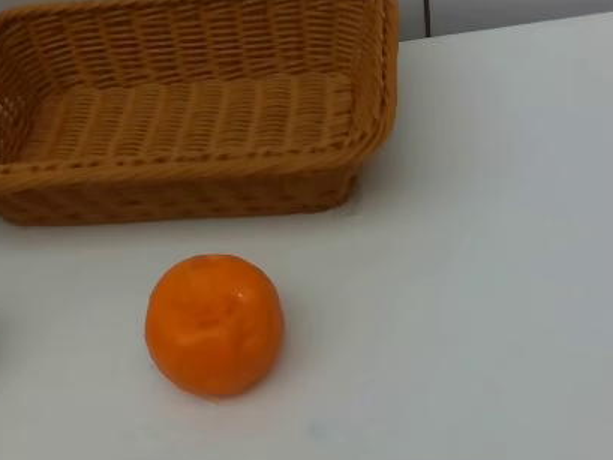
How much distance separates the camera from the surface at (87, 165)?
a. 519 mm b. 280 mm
a
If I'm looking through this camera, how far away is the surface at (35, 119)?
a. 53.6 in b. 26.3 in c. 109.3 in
b
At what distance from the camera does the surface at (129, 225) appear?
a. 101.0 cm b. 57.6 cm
b
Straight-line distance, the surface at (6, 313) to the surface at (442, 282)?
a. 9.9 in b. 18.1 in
a
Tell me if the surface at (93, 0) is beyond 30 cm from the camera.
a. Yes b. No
a
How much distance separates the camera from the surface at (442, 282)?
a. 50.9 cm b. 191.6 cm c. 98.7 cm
a
